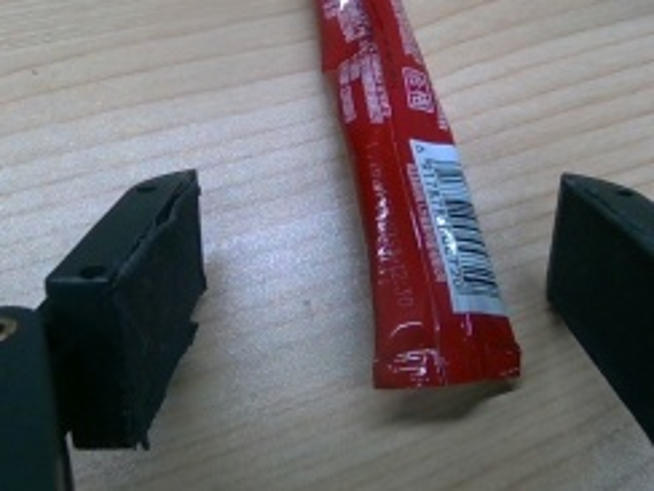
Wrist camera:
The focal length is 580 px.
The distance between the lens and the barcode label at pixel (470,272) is 10 centimetres.
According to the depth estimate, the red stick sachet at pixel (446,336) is 9 centimetres from the camera.
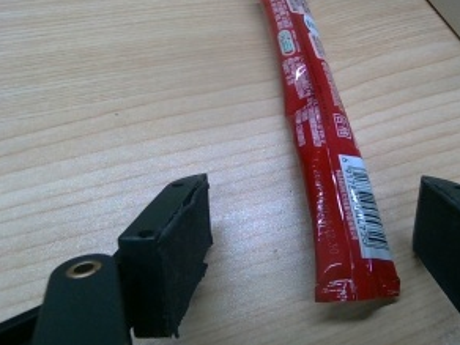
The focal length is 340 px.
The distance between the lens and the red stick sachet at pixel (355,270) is 9 centimetres.
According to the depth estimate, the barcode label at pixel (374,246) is 10 centimetres from the camera.
